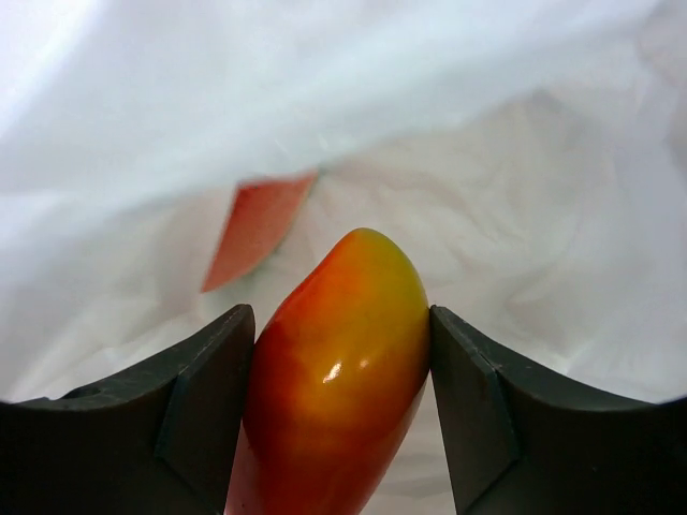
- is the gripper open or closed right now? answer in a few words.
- partly open, around an object
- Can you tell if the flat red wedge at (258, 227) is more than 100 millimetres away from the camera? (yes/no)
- Yes
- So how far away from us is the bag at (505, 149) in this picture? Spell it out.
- Two hundred thirty-eight millimetres
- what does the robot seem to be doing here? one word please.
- grasping
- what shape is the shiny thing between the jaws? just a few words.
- long with a rounded, tapered end
